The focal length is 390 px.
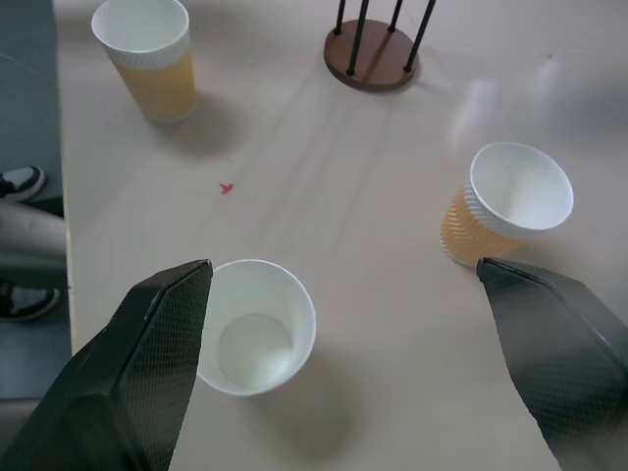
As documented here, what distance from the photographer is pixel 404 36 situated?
1.441 feet

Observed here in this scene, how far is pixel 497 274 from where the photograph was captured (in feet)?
0.31

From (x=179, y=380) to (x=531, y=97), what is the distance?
47.6 cm

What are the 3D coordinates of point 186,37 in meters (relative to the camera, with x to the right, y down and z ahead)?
(-0.097, -0.158, 0.304)

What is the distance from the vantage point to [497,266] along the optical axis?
9.4 centimetres

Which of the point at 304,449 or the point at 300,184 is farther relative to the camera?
the point at 300,184

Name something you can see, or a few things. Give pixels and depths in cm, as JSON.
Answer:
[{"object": "back cup", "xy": [511, 200], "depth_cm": 30.2}]

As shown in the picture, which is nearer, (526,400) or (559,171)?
(526,400)

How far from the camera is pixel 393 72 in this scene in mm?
410

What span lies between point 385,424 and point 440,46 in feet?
1.33

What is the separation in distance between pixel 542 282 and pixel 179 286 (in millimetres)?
74

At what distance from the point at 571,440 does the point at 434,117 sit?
14.73 inches

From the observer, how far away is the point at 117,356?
6.1 centimetres

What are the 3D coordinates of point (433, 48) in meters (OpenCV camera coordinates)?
(0.143, -0.217, 0.442)

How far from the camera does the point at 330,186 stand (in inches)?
13.73

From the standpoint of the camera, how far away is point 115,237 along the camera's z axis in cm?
30.9

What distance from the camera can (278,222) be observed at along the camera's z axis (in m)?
0.33

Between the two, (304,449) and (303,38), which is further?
(303,38)
